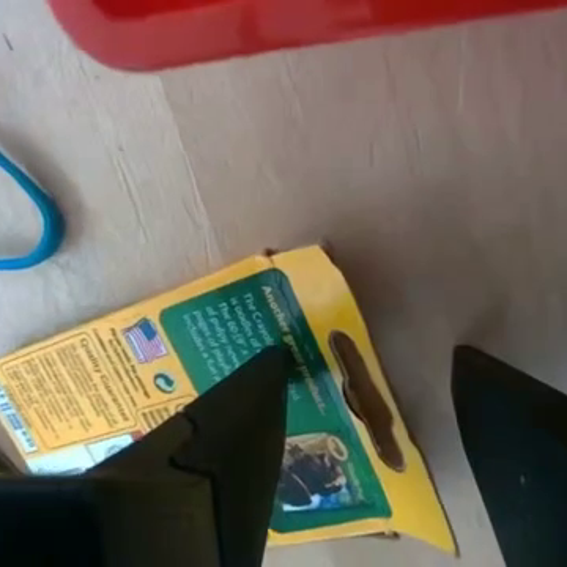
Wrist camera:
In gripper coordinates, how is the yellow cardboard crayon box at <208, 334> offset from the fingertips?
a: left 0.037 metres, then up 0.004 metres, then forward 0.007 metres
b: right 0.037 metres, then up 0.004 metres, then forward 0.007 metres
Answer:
a
